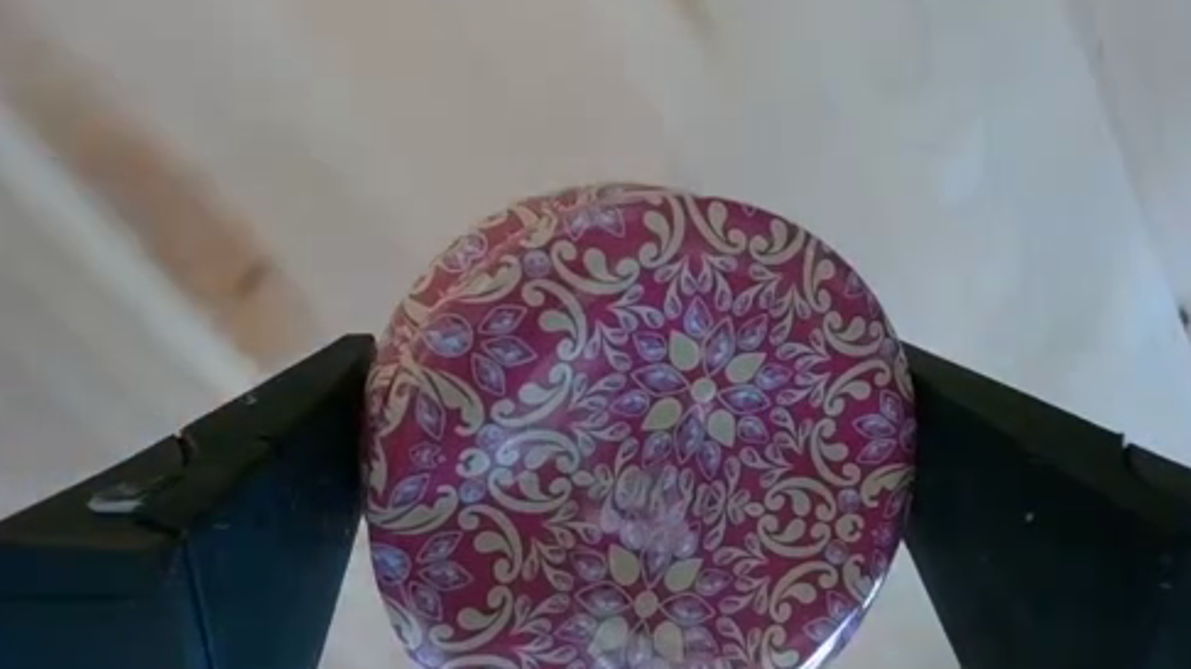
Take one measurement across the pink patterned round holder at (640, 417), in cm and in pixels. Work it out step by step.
Real size ≈ 5.8 cm
Edges: (366, 434), (912, 434)
Size in pixels = 912 − 366 = 546 px
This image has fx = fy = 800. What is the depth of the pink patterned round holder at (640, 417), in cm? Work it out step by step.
Distance = focal length × real size / size in pixels = 800 × 5.8 / 546 = 8.5 cm
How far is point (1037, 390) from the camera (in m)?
0.198
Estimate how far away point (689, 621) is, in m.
0.080
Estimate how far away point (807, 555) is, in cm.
8.2
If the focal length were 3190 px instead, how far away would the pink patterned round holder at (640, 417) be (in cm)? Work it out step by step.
Distance = focal length × real size / size in pixels = 3190 × 5.8 / 546 = 33.9 cm
